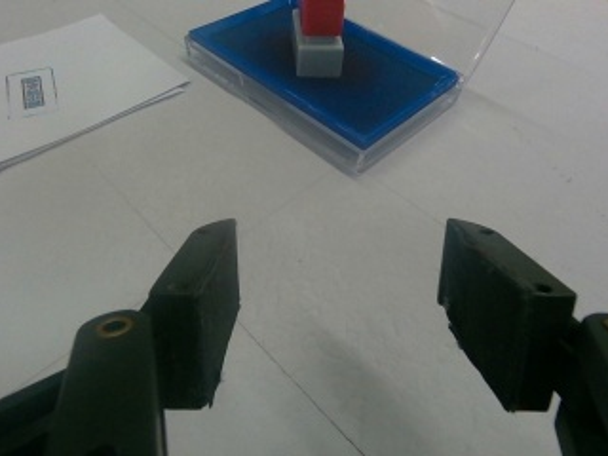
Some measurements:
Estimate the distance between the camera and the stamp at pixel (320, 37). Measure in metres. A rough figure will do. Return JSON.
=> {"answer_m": 0.20}
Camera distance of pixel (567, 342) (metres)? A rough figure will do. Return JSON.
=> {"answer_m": 0.07}
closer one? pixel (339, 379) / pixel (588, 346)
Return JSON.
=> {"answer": "pixel (588, 346)"}
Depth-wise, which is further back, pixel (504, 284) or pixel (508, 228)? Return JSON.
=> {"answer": "pixel (508, 228)"}
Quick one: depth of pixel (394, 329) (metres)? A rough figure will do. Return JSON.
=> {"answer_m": 0.15}
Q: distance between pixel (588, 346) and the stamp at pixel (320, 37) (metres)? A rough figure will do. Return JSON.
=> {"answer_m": 0.18}
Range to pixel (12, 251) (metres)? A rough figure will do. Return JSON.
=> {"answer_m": 0.16}
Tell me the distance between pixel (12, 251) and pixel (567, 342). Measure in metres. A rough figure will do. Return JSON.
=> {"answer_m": 0.18}
